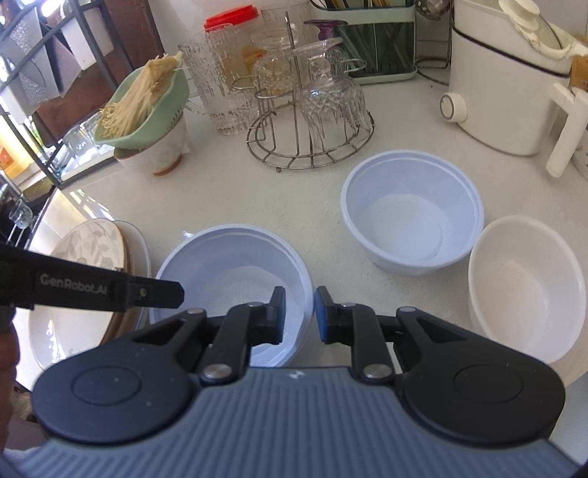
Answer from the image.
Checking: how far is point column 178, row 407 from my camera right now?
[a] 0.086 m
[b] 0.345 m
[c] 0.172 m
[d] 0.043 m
[d]
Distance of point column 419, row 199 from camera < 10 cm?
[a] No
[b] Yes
[a]
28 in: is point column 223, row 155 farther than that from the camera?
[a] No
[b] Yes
[a]
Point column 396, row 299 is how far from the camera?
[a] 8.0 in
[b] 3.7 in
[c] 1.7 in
[a]
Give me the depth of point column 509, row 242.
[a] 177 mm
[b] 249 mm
[a]
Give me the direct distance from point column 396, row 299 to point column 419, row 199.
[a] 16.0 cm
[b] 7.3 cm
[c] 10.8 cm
[c]
